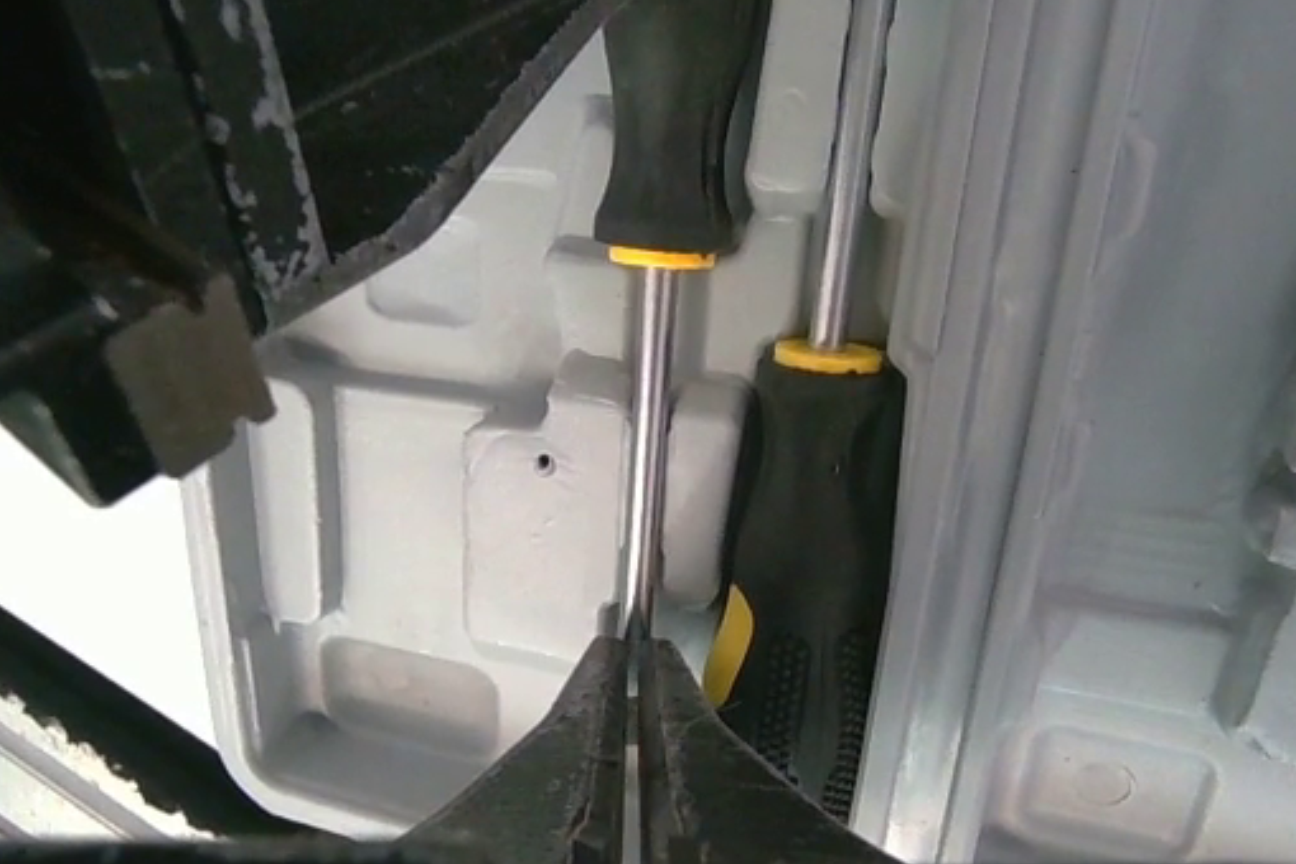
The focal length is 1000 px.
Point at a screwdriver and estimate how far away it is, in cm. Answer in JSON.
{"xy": [816, 481], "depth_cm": 12.9}
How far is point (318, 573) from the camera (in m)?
0.171
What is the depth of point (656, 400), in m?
0.136
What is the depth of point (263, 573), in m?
0.175
